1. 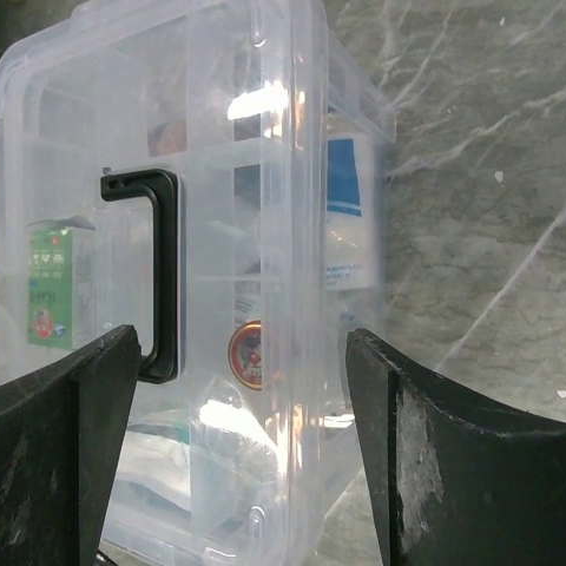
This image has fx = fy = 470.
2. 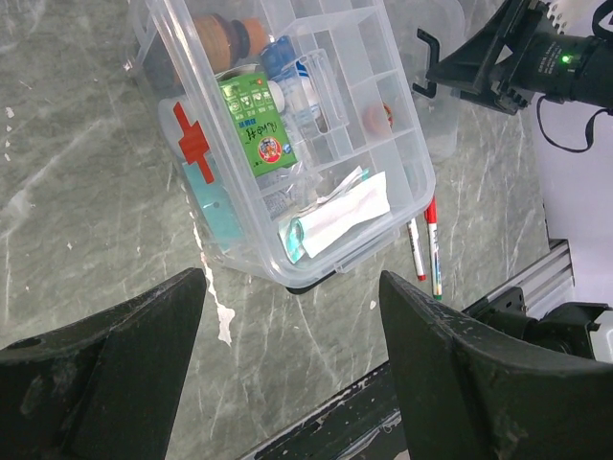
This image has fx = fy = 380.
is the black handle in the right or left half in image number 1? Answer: left
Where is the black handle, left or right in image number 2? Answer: right
